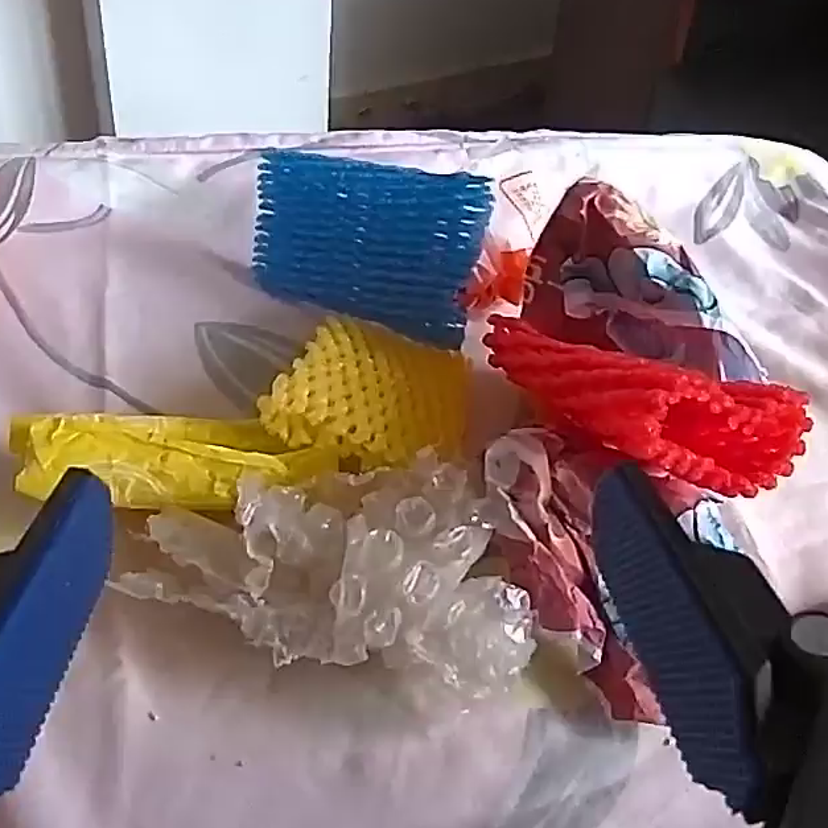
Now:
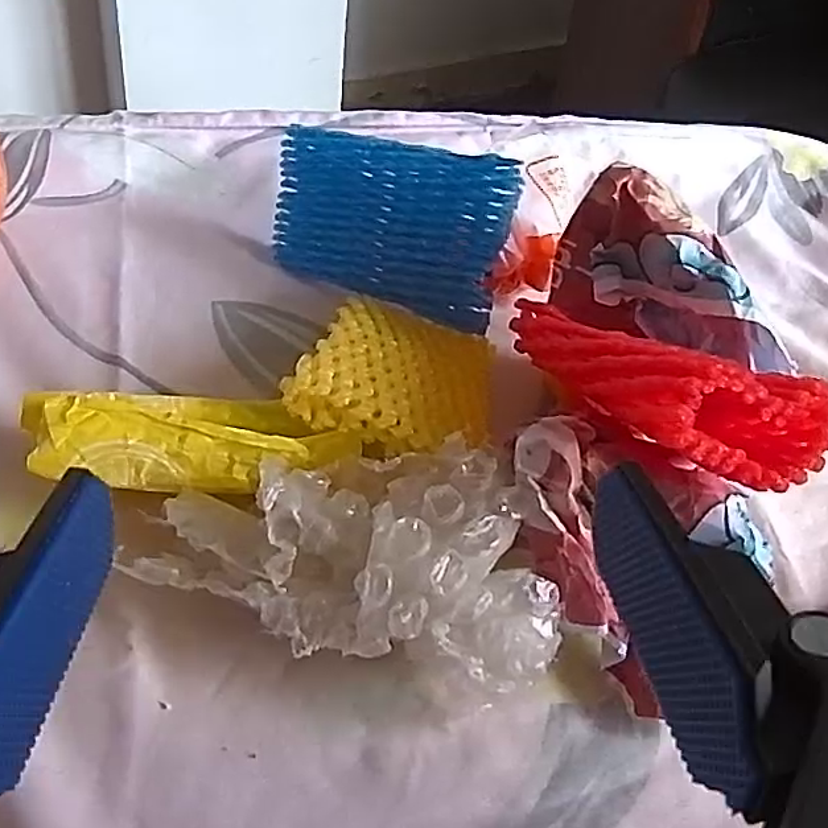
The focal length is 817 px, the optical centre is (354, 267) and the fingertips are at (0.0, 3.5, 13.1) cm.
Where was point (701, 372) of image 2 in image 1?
[668, 383]
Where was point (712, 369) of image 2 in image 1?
[678, 380]
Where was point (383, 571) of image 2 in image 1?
[357, 581]
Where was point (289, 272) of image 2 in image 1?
[270, 293]
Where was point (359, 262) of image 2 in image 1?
[338, 282]
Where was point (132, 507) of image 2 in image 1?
[120, 522]
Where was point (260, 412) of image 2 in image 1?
[241, 430]
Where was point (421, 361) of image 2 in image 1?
[397, 378]
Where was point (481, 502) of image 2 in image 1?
[452, 513]
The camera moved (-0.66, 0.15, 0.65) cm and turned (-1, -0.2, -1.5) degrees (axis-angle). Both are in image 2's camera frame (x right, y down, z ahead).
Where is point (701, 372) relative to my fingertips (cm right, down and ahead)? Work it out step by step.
Match in image 1: (668, 383)
Lens distortion: too large to triangulate
Depth by eye ≈ 16.6 cm
Right of the camera ≈ 7.6 cm
Down from the camera ≈ 2.3 cm
Offset = (right, down, depth) − fingertips = (7.6, 2.3, 16.6) − (0.0, 3.5, 13.1) = (7.6, -1.2, 3.5) cm
Is that point where the fingertips would close? no
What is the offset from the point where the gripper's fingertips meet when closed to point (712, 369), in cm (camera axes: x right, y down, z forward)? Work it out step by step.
Match in image 1: (678, 380)
Lens distortion: too large to triangulate
Depth by eye ≈ 16.5 cm
Right of the camera ≈ 7.8 cm
Down from the camera ≈ 2.2 cm
Offset = (right, down, depth) − fingertips = (7.8, 2.2, 16.5) − (0.0, 3.5, 13.1) = (7.8, -1.3, 3.4) cm
Is that point where the fingertips would close? no
